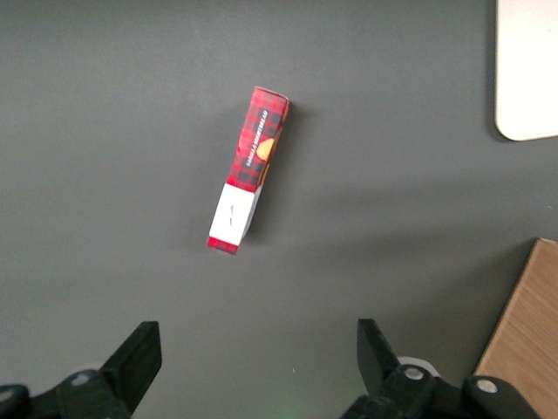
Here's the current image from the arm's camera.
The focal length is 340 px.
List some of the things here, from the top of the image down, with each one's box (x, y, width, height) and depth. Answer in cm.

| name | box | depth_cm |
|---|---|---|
| white rectangular object | [495, 0, 63, 141] | 46.0 |
| red plaid box | [208, 87, 81, 167] | 40.0 |
| white rectangular object | [209, 184, 52, 62] | 42.7 |

